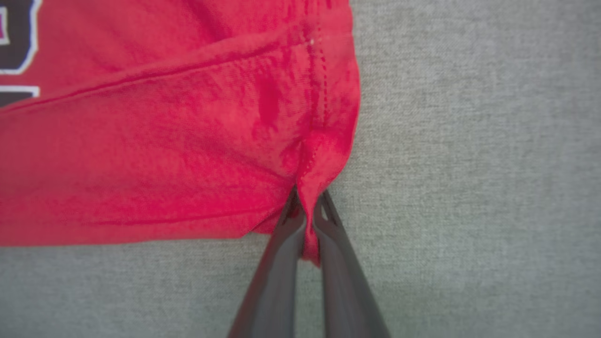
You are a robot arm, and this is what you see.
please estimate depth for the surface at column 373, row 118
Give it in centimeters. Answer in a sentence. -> Seen from the camera, the surface at column 373, row 118 lies at a depth of 9.2 centimeters.
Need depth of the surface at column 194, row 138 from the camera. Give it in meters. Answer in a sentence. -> The estimated depth of the surface at column 194, row 138 from the camera is 0.093 meters.
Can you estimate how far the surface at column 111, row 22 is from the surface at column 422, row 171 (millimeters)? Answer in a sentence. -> A straight line from the surface at column 422, row 171 to the surface at column 111, row 22 would be 142 millimeters long.
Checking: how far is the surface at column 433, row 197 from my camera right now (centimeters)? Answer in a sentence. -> In this image, the depth of the surface at column 433, row 197 is roughly 9.3 centimeters.
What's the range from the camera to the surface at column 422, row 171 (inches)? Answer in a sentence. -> The surface at column 422, row 171 is at a depth of 3.6 inches.
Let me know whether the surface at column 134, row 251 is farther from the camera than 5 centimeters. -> yes
